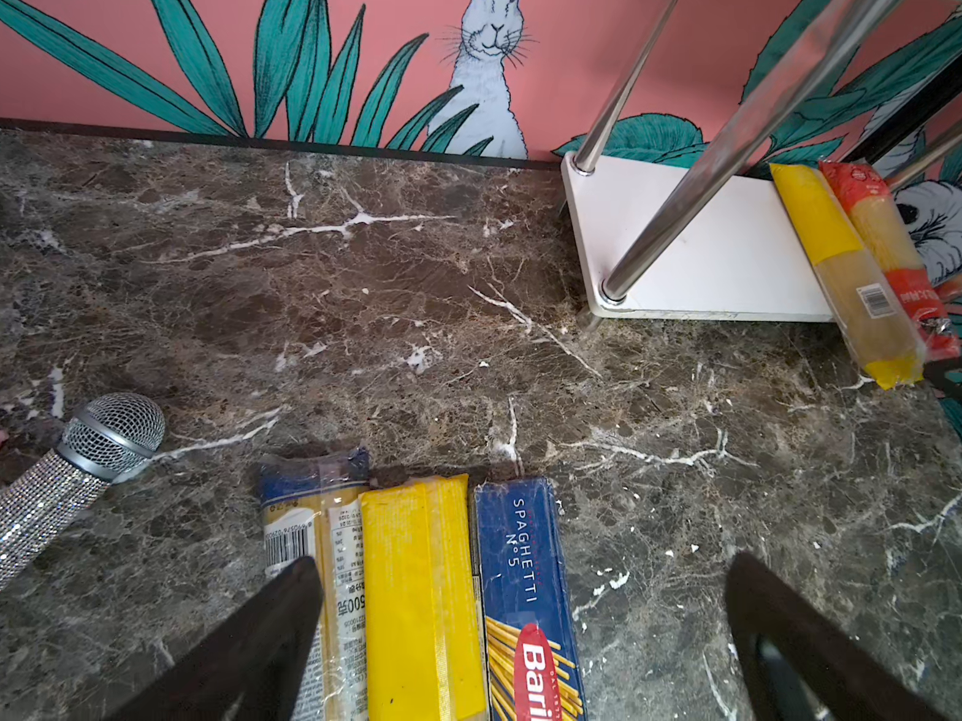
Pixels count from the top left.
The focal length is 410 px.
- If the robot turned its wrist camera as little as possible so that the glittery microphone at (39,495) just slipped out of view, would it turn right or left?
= right
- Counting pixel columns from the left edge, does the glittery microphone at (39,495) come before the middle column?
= yes
